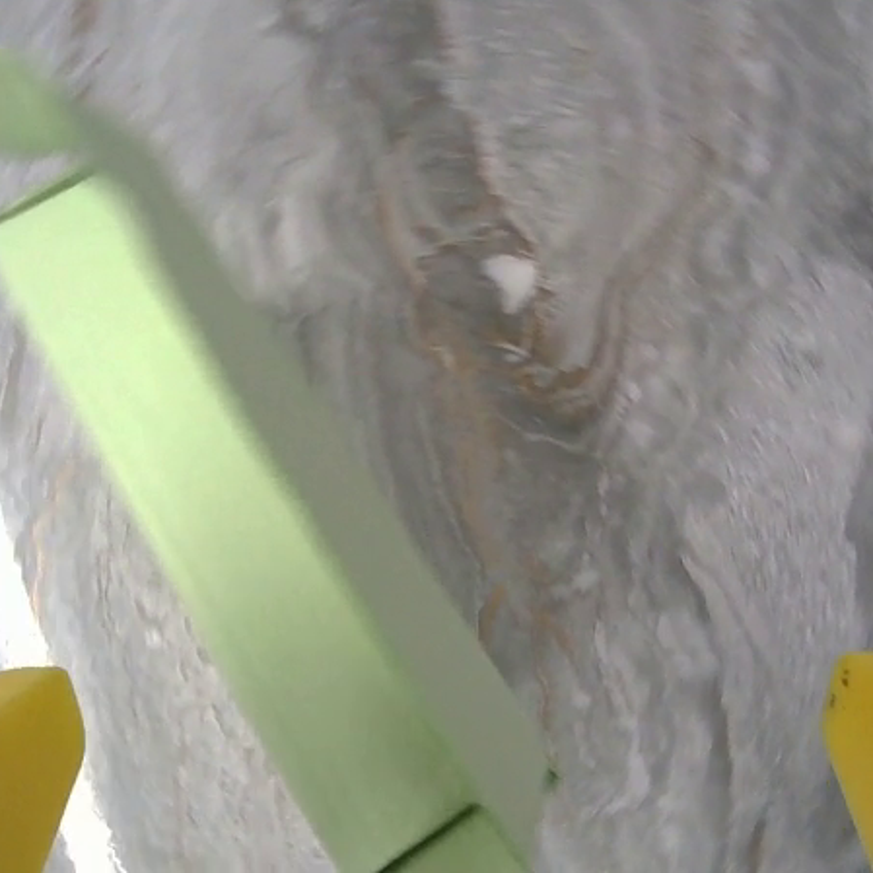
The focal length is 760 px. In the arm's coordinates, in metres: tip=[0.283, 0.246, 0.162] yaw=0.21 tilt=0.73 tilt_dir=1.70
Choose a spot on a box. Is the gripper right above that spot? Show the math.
Box: pixel (257, 584)
Spot straight below the gripper: (417, 657)
Offset right in the picture ≈ -0.031 m
Offset up in the picture ≈ 0.016 m
Picture right, in the arm's axes = (cos(yaw), sin(yaw)) = (cos(0.21), sin(0.21)) = (0.978, 0.208)
Picture up, in the arm's axes = (-sin(yaw), cos(yaw)) = (-0.208, 0.978)
Move = offset right · picture right + offset up · picture up = -0.031 · (0.978, 0.208) + 0.016 · (-0.208, 0.978) = (-0.034, 0.009) m
Target = tip + move = (0.283, 0.246) + (-0.034, 0.009) = (0.249, 0.255) m
Length of the move = √((-0.034)² + 0.009²) = 0.035 m
Lined up (within 0.02 m)? 0.035 ≥ 0.02, so no
